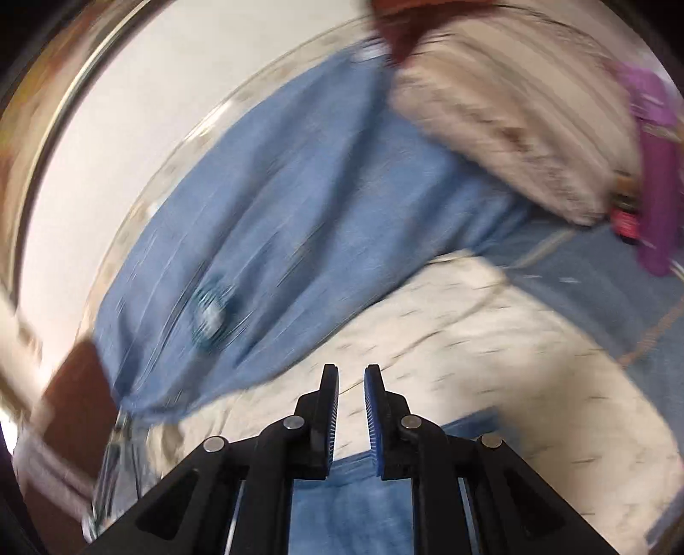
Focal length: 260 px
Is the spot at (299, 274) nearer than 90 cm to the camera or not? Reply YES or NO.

YES

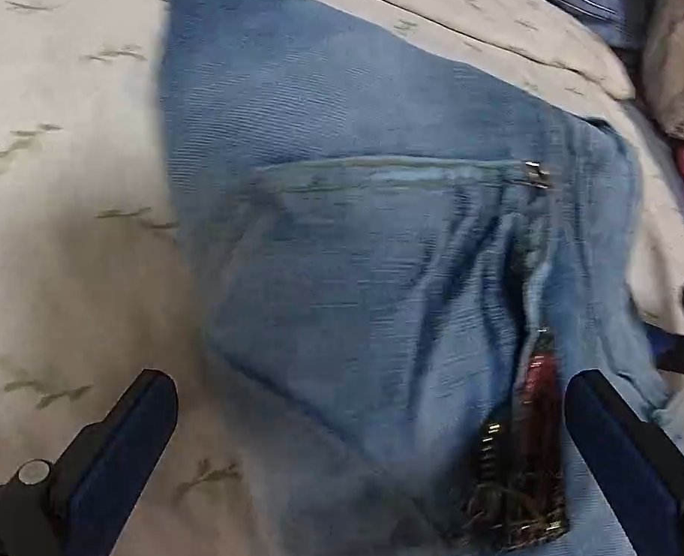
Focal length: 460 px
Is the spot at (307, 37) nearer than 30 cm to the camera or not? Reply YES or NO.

YES

